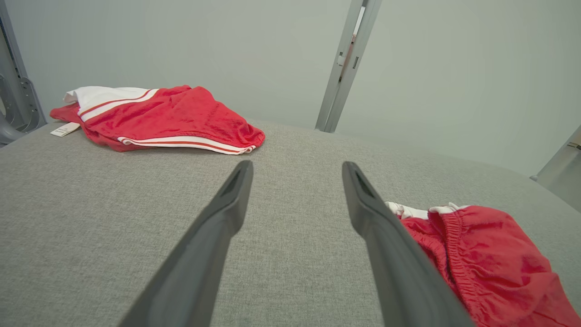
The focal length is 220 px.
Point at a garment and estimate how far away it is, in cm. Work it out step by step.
Pixel: (132, 118)
Edges: (50, 116), (245, 121)
Span in the image = sqrt((245 - 50)^2 + (121 - 116)^2) = 195 px
Physical span ≈ 30.8 cm
Depth = focal length * physical span / span in the image = 220 * 30.8 / 195 = 34.7 cm
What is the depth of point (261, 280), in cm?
18.7
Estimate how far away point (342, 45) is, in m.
0.659
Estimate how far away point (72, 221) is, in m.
0.193
